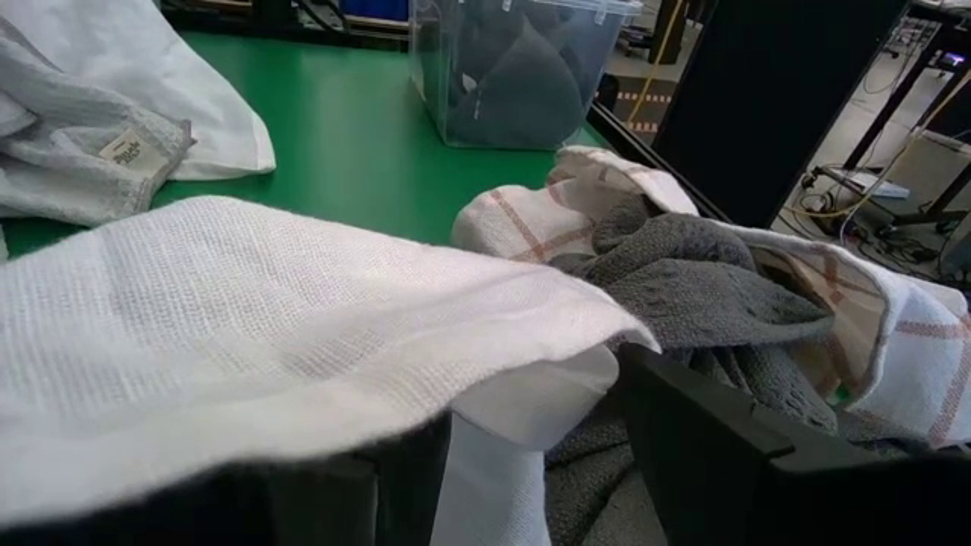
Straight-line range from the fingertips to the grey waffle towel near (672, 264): 11 cm.
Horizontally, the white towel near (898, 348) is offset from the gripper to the right.
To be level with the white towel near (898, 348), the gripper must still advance 10 cm.
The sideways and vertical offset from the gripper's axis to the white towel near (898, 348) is 17 cm right and 5 cm down.
